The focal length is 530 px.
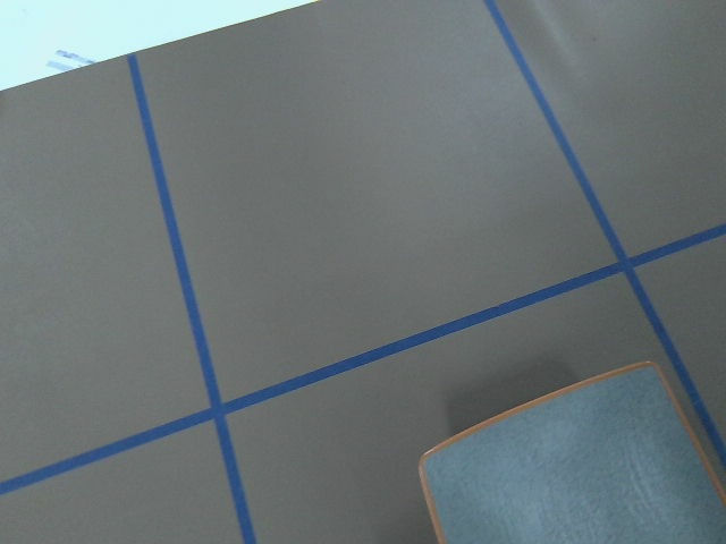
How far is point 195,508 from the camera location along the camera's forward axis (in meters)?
0.44

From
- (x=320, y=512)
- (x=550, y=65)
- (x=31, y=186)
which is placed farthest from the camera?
(x=550, y=65)

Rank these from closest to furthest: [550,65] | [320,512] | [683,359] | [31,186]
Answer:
[320,512] → [683,359] → [31,186] → [550,65]

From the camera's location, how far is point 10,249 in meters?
0.51

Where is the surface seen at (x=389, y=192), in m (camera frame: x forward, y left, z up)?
(0.529, -0.027, 0.083)

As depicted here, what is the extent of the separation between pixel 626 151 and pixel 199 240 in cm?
44.3

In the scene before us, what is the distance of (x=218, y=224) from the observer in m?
0.52

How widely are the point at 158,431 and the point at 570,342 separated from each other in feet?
1.23

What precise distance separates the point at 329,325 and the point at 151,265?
181mm

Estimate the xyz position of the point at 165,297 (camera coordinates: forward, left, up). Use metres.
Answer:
(0.494, 0.186, -0.022)

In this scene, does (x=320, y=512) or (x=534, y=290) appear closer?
(x=320, y=512)

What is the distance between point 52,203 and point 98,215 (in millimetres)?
49

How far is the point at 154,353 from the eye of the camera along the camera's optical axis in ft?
1.57

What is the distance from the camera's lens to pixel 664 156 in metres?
0.54

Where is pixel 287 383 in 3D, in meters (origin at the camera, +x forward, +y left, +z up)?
(0.470, 0.067, -0.098)

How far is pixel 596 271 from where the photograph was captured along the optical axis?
50.4 centimetres

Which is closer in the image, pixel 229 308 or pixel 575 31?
pixel 229 308

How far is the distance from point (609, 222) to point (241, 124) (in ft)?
1.27

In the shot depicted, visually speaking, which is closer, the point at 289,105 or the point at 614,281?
the point at 614,281

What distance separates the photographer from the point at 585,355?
0.48 metres

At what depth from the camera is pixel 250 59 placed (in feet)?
1.89

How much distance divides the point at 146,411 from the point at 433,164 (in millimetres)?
359

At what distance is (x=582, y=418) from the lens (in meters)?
0.41
